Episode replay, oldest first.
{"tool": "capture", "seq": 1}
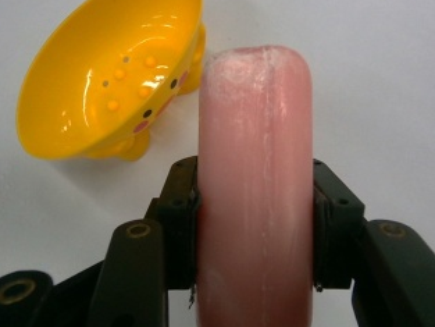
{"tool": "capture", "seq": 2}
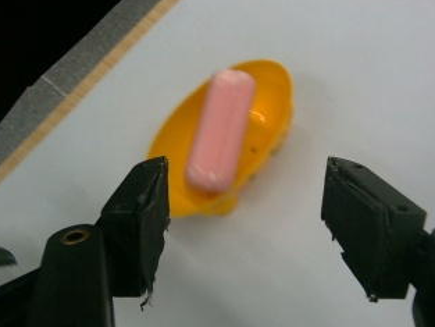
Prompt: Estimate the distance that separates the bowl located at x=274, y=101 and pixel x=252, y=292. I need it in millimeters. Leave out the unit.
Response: 141

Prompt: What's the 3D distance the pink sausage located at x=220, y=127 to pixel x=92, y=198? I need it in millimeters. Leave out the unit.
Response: 149

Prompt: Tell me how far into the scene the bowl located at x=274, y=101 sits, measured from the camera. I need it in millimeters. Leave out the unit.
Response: 227

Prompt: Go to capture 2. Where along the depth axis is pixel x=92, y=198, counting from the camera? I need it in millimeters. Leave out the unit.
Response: 272

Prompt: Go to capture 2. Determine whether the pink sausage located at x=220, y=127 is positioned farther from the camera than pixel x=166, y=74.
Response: no

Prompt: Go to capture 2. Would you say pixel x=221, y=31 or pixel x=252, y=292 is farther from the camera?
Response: pixel x=221, y=31

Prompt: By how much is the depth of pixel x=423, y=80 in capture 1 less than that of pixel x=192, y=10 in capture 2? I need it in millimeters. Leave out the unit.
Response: 131

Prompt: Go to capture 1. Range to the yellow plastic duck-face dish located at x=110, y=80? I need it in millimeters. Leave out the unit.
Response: 191

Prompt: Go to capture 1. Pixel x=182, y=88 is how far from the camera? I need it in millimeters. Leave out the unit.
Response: 205

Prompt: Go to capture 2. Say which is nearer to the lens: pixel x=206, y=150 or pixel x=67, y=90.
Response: pixel x=206, y=150

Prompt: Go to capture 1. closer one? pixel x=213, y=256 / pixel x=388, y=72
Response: pixel x=213, y=256

